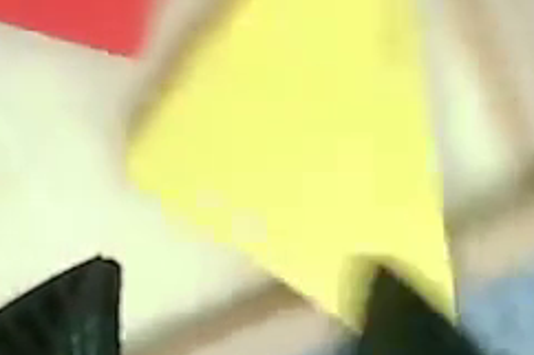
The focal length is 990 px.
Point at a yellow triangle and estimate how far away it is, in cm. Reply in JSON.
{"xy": [285, 140], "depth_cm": 15.7}
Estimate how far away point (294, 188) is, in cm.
16.0
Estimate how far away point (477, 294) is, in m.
0.18
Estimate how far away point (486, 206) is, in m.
0.16
